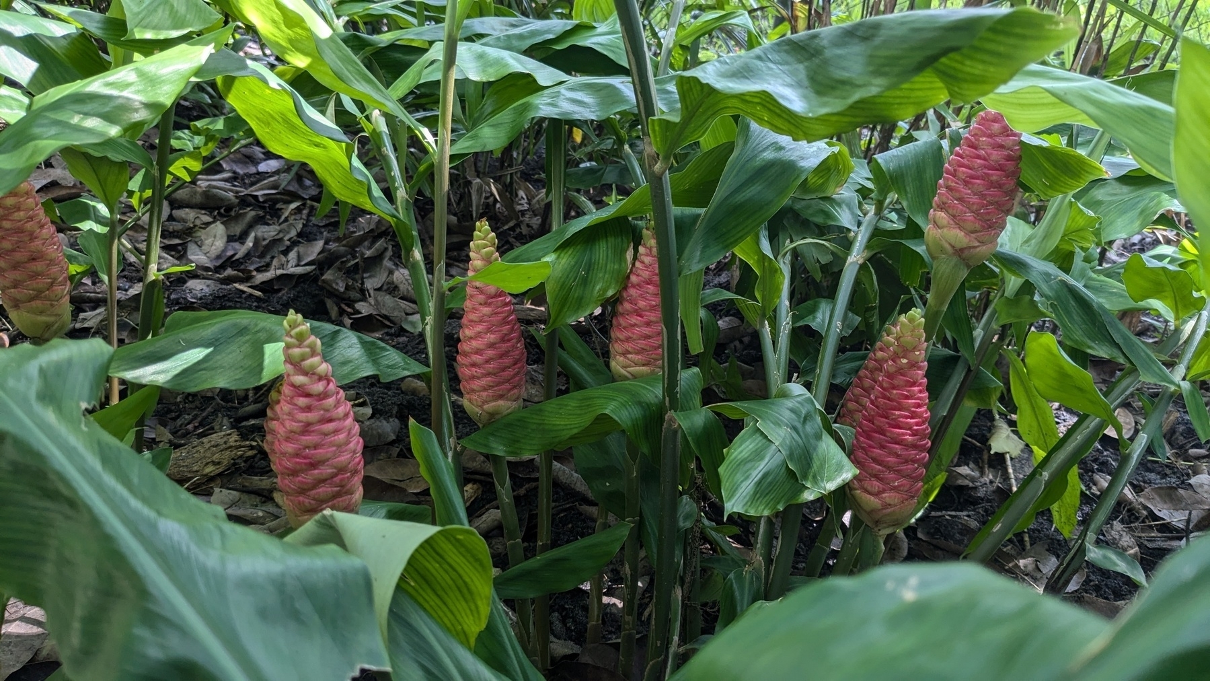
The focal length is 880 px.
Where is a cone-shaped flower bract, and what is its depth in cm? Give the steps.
Position in the image: (890, 426)
Edge pixels: (881, 532), (902, 315)
Apparent size = sqrt((902 - 881)^2 + (532 - 315)^2) = 218 px
Actual size ≈ 11.7 cm
Distance = focal length * actual size / apparent size = 880 * 11.7 / 218 = 47.2 cm
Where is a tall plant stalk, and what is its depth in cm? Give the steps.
Position in the image: (548, 385)
Edge pixels: (543, 665), (558, 119)
Apparent size = sqrt((558 - 543)^2 + (665 - 119)^2) = 546 px
Actual size ≈ 36.9 cm
Distance = focal length * actual size / apparent size = 880 * 36.9 / 546 = 59.5 cm
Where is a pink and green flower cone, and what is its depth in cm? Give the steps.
Position in the image: (970, 207)
Edge pixels: (929, 335), (999, 115)
Apparent size = sqrt((999 - 929)^2 + (335 - 115)^2) = 231 px
Actual size ≈ 12.2 cm
Distance = focal length * actual size / apparent size = 880 * 12.2 / 231 = 46.5 cm
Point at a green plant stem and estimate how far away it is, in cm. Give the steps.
Position in the image: (822, 392)
Edge pixels: (771, 595), (887, 196)
Apparent size = sqrt((887 - 771)^2 + (595 - 196)^2) = 416 px
Actual size ≈ 25.7 cm
Distance = focal length * actual size / apparent size = 880 * 25.7 / 416 = 54.4 cm
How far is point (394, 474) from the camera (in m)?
0.757
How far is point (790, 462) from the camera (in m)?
0.426
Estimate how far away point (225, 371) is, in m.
0.429
